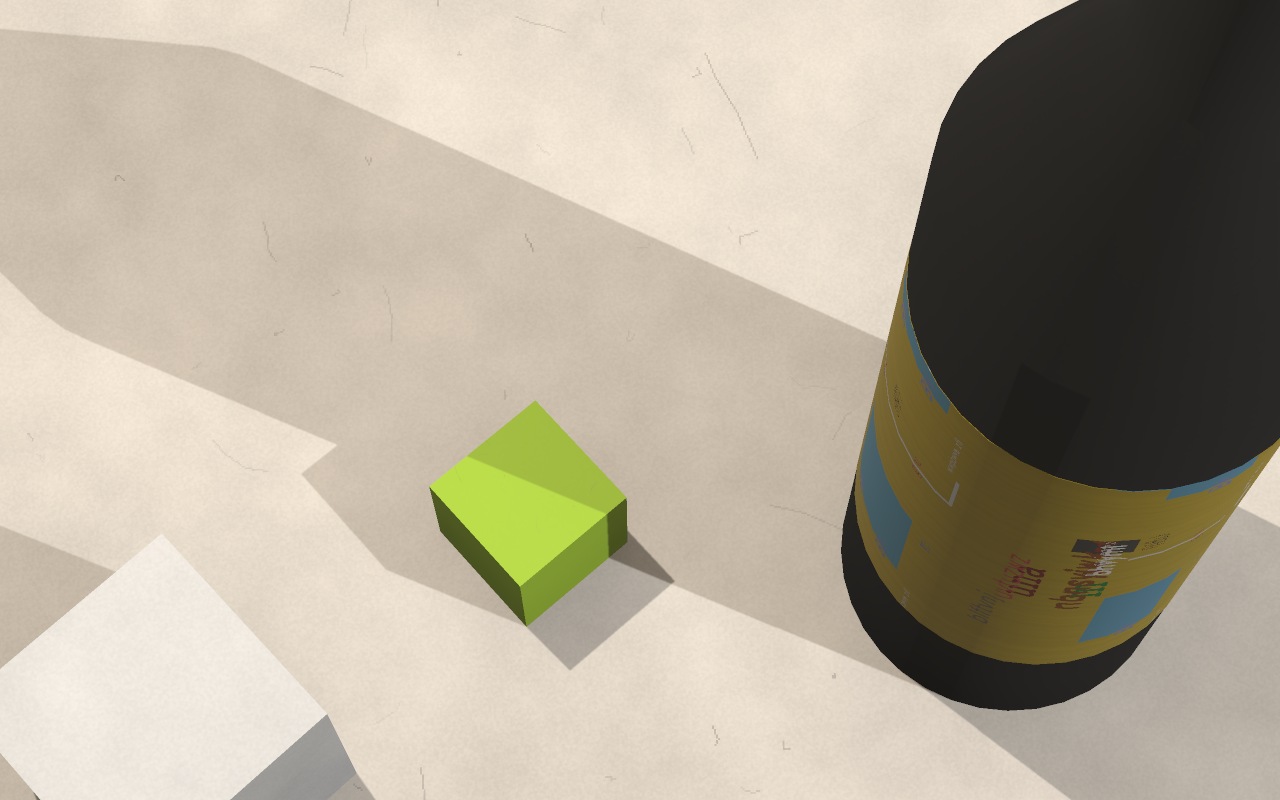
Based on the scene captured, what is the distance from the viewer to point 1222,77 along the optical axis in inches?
12.60

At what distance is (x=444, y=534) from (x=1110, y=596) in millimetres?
168

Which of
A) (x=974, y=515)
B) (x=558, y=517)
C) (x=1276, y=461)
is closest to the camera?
(x=974, y=515)

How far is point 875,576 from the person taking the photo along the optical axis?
1.697ft

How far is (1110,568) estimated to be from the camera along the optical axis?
0.445 meters

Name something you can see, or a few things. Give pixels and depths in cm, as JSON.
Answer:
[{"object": "cube", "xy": [530, 512], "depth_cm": 52.8}]

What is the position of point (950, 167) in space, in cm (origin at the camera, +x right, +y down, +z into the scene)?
(5.0, -3.8, 38.0)

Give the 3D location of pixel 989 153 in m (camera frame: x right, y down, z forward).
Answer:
(0.055, -0.039, 0.369)

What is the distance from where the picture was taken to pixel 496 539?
1.725ft

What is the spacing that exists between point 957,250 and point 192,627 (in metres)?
0.200

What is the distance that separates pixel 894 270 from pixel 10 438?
0.720ft

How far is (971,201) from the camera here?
373 millimetres

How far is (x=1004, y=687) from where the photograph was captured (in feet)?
1.724

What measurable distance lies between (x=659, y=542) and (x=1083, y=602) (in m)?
0.125

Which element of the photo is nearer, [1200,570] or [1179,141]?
[1179,141]

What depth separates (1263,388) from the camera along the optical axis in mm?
369

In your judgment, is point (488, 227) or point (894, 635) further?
point (488, 227)

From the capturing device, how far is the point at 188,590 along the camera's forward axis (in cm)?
49.8
